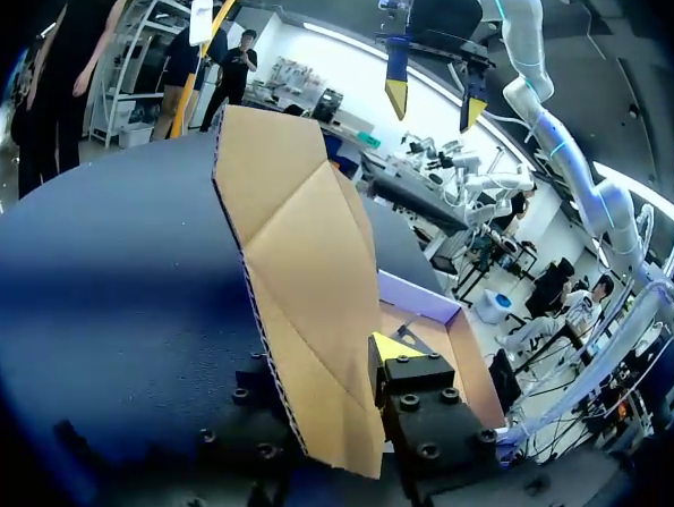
Q: Depth comparison between the spot at column 208, row 269 and the spot at column 442, row 382: which is farther? Reply in plain English.
A: Of the spot at column 208, row 269 and the spot at column 442, row 382, the camera is farther from the spot at column 208, row 269.
Q: How far is the spot at column 442, row 382 away from the spot at column 208, row 269? Reply in plain English.
A: Taking depth into account, the spot at column 442, row 382 and the spot at column 208, row 269 are 8.7 inches apart.
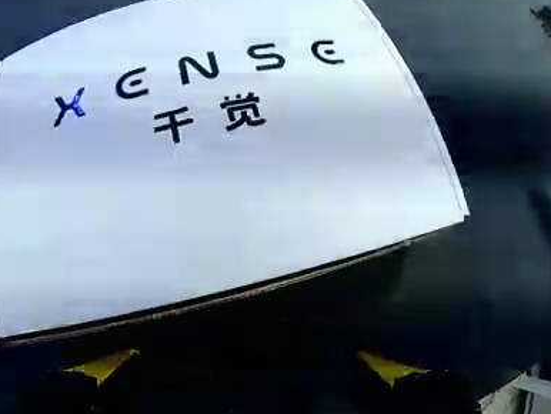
Q: Depth comparison between the spot at column 411, row 343 and the spot at column 373, row 192: which is farther? Reply in plain English.
A: Of the spot at column 411, row 343 and the spot at column 373, row 192, the camera is farther from the spot at column 411, row 343.
Q: How far is the flat-lying white box at column 216, row 156 away from the spot at column 40, row 203? Reply in plain English.
A: Taking depth into account, the flat-lying white box at column 216, row 156 and the spot at column 40, row 203 are 2.7 inches apart.
